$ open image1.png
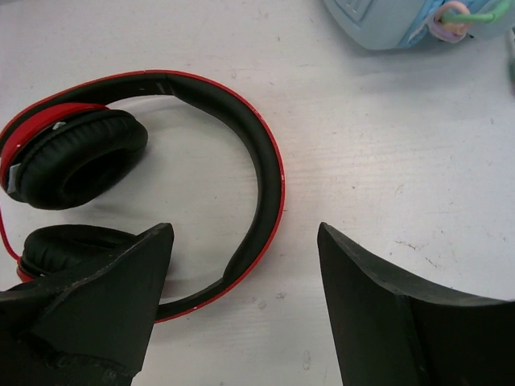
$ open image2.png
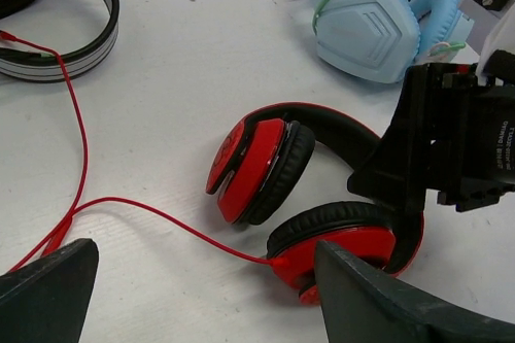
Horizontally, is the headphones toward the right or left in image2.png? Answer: right
